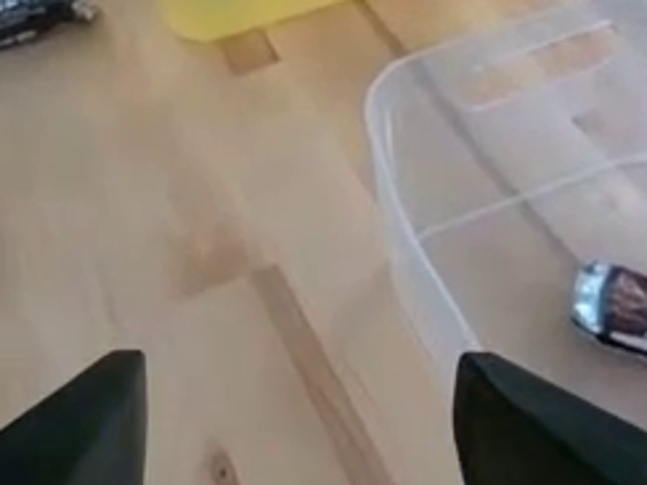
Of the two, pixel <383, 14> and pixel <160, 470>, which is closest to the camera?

That would be pixel <160, 470>.

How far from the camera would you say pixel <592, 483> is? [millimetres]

78 mm from the camera.

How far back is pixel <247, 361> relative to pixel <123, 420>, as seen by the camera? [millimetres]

Pixel <247, 361> is farther by 209 mm.

